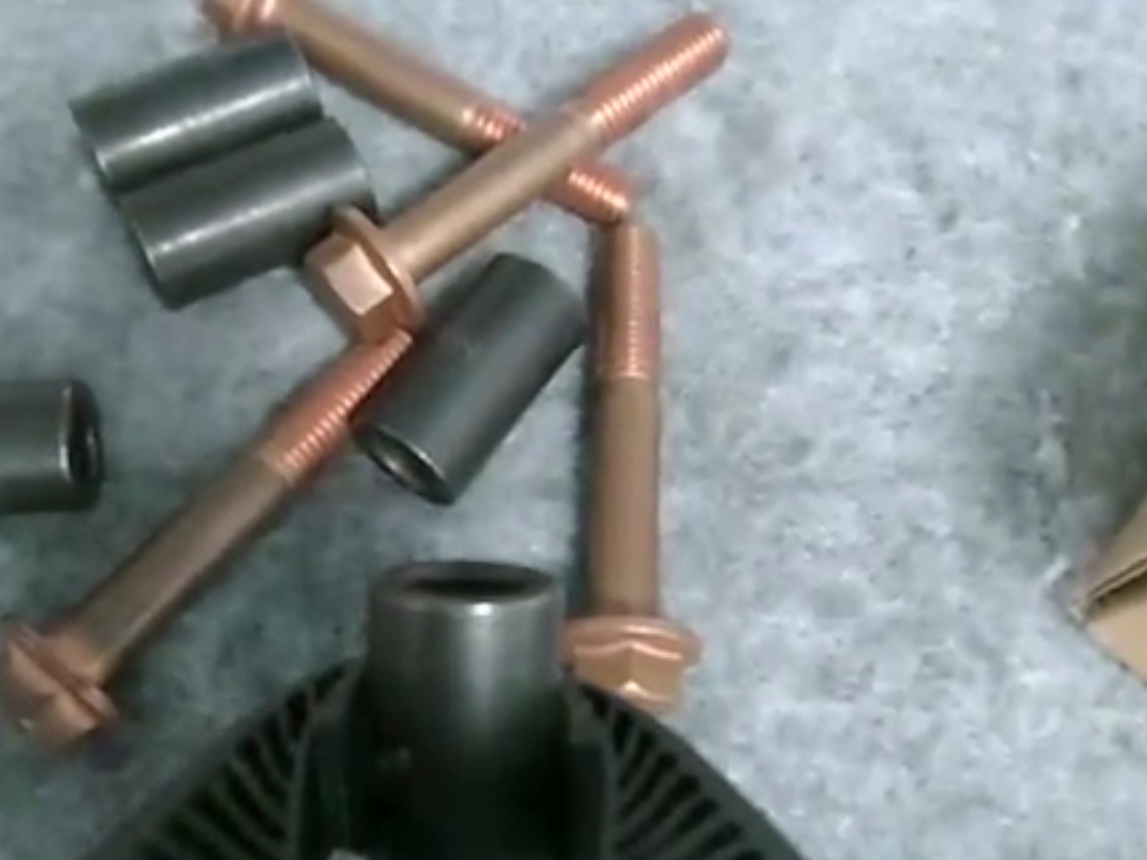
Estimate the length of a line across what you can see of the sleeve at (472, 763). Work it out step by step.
Physical size ≈ 2.5 cm
Opposite edges: (343, 759), (601, 767)
Size in the image = sqrt((601 - 343)^2 + (767 - 759)^2) = 258 px
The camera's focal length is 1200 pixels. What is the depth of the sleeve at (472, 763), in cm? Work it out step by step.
Distance = focal length * physical size / size in the image = 1200 * 2.5 / 258 = 11.6 cm
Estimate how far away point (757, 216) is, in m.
0.195
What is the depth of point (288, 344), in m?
0.177
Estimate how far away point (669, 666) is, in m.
0.153
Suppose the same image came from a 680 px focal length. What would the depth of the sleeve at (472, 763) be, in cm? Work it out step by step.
Distance = focal length * physical size / size in the image = 680 * 2.5 / 258 = 6.6 cm
